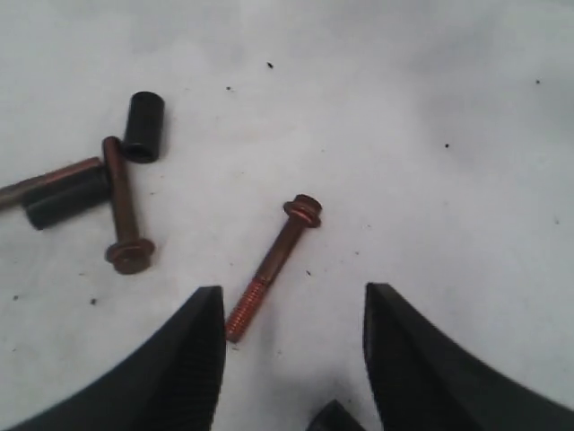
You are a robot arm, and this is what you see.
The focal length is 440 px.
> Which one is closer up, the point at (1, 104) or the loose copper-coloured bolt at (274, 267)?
Pretty sure it's the loose copper-coloured bolt at (274, 267).
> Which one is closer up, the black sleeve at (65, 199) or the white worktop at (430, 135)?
Pretty sure it's the black sleeve.
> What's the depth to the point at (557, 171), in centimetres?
Depth: 26.3 centimetres.
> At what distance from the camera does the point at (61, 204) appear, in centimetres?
Roughly 20.8 centimetres from the viewpoint.
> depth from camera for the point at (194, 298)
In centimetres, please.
Maybe 10.6 centimetres.
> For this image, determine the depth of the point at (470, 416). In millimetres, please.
62 millimetres, roughly.
